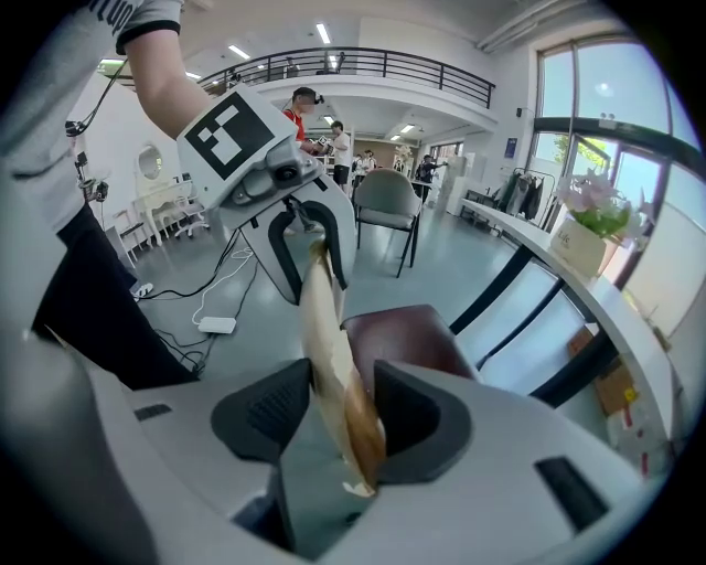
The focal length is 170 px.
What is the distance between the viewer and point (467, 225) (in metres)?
3.16

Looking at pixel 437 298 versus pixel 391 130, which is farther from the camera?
pixel 391 130

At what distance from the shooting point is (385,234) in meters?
2.11

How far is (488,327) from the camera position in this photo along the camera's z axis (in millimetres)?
1004

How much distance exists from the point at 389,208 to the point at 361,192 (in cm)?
23.0

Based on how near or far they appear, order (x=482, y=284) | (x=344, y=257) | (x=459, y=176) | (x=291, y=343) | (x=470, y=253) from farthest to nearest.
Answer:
(x=459, y=176) → (x=470, y=253) → (x=482, y=284) → (x=291, y=343) → (x=344, y=257)

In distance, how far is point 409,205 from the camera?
99.9cm

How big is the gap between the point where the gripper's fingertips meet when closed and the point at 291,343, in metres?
0.86

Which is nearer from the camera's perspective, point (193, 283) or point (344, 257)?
point (344, 257)

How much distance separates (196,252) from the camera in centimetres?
149.6

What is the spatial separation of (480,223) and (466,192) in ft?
3.09

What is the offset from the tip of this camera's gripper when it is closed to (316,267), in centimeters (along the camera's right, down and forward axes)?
(-2.0, -6.6, 5.2)

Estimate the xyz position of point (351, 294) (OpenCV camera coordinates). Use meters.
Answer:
(0.050, 0.097, 1.198)

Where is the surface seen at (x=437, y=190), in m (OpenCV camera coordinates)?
(2.752, -2.680, 4.181)

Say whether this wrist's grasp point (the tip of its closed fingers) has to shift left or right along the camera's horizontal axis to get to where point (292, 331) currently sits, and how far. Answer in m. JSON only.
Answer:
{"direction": "left", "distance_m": 0.292}

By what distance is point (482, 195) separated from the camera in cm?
298.5

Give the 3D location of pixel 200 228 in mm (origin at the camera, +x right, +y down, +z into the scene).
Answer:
(-2213, -797, 2014)

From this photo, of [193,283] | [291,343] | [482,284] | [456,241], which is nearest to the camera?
[291,343]

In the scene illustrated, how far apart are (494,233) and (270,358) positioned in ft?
15.31

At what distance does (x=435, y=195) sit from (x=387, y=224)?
4.42 meters

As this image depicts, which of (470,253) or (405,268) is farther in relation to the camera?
(470,253)

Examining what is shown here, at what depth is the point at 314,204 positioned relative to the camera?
14.4 cm

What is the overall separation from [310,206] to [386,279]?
1268 mm

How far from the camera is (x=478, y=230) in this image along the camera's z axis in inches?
118.61

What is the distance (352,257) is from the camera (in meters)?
0.16

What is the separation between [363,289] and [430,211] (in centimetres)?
361.2

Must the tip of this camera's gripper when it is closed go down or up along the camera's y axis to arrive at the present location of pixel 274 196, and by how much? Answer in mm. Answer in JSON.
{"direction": "up", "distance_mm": 129}
